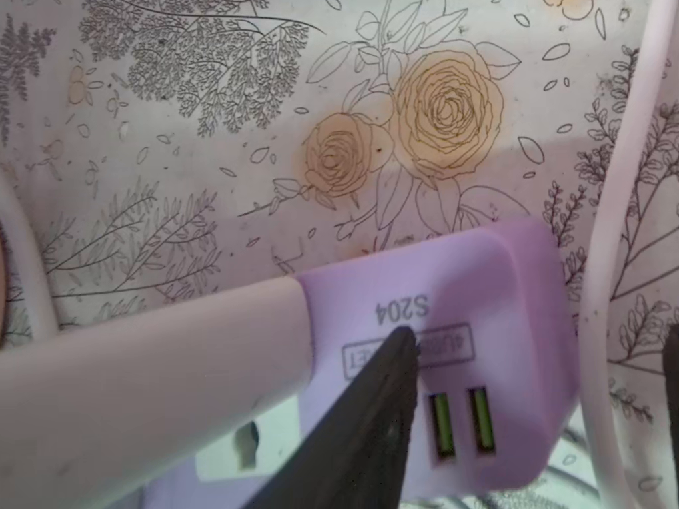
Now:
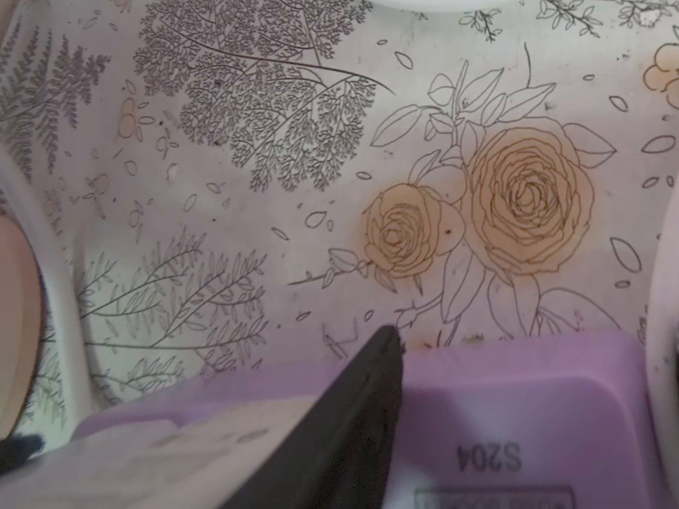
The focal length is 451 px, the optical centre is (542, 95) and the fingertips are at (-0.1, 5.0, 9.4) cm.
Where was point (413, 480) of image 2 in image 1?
[340, 340]
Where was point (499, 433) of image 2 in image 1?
[412, 290]
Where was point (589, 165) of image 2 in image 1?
[498, 77]
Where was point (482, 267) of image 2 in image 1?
[410, 177]
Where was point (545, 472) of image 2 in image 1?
[448, 314]
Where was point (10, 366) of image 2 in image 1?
out of view
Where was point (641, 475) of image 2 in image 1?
[525, 309]
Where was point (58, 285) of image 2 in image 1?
[23, 247]
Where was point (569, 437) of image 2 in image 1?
[463, 281]
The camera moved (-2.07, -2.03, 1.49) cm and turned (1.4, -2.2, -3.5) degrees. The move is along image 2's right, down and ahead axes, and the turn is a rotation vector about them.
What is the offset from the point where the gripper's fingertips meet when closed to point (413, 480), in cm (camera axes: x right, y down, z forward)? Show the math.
Same point in image 1: (340, 340)
Lens distortion: small
Without the rotation = (340, 340) rotated by (-1.4, 2.2, 3.5) degrees = (343, 338)
Shift in y = 338 - 480 = -142 px
Pixels from centre = 338 - 95 = 243 px
Depth = (focal length · move down - pixels from centre · move ahead) / shift = (451 · (-2.03) - 243 · 1.49) / (-142) = (-915.53 - 362.07) / (-142) = -1277.6 / (-142) = 9.0 cm
Right of the camera ≈ -2.6 cm
Down from the camera ≈ 7.2 cm
From the fingertips = (right, down, depth) - fingertips = (-2.6, 7.2, 9.0) - (-0.1, 5.0, 9.4) = (-2.5, 2.2, -0.4) cm
Between the fingers? maybe
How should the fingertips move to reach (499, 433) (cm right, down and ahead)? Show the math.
Same point in image 1: (412, 290)
Lens distortion: small
Without the rotation = (412, 290) rotated by (-1.4, 2.2, 3.5) degrees = (417, 293)
Shift in y = 293 - 433 = -140 px
Pixels from centre = 293 - 95 = 198 px
Depth = (focal length · move down - pixels from centre · move ahead) / shift = (451 · (-2.03) - 198 · 1.49) / (-140) = (-915.53 - 295.02) / (-140) = -1210.55 / (-140) = 8.6 cm
Right of the camera ≈ -0.8 cm
Down from the camera ≈ 6.1 cm
From the fingertips = (right, down, depth) - fingertips = (-0.8, 6.1, 8.6) - (-0.1, 5.0, 9.4) = (-0.7, 1.1, -0.8) cm
Between the fingers? yes
